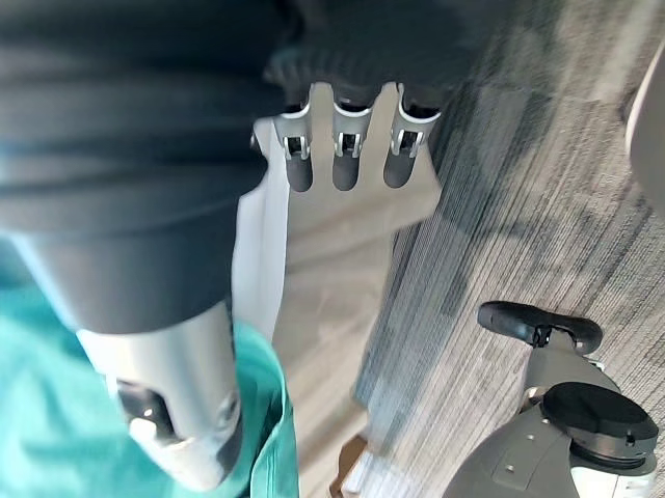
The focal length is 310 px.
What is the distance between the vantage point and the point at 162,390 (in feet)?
0.25

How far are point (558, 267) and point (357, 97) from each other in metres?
0.60

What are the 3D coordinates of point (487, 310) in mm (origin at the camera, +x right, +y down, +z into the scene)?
(327, 99, 627)

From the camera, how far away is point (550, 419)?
25.2 cm

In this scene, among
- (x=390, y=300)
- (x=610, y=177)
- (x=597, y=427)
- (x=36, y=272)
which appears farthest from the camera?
(x=390, y=300)

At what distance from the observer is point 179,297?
6.5cm

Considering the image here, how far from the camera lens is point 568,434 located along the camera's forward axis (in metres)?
0.24

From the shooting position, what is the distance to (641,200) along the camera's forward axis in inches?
18.68

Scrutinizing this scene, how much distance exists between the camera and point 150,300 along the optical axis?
0.206 ft

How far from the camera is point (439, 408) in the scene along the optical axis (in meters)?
0.77

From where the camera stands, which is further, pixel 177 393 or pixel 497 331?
pixel 497 331

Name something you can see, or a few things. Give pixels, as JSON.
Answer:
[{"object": "green shirt", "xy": [42, 416]}]

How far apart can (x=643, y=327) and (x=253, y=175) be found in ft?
2.37

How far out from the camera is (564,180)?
0.52 metres

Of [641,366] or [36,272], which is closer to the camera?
[36,272]

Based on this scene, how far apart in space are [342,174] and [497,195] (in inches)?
19.83

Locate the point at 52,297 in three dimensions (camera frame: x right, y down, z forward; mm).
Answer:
(-54, 7, 62)
